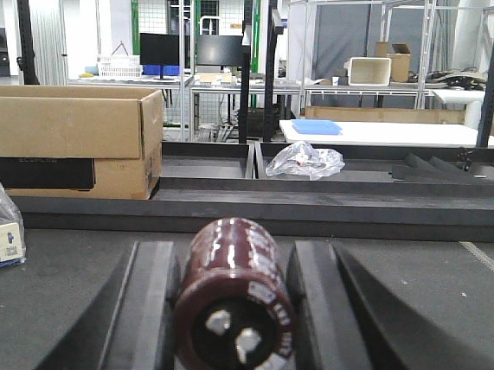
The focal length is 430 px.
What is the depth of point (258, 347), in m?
0.09
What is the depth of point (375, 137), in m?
1.97
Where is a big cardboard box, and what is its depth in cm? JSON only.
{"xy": [78, 142], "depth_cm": 90.6}
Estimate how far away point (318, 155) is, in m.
1.58
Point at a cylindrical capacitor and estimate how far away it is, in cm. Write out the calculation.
Position in the image: (234, 308)
Opposite edges: (179, 297), (288, 297)
Apparent span = 288 − 179 = 109 px
Real span ≈ 2.3 cm
Distance = focal length × real span / apparent span = 430 × 2.3 / 109 = 9.1 cm
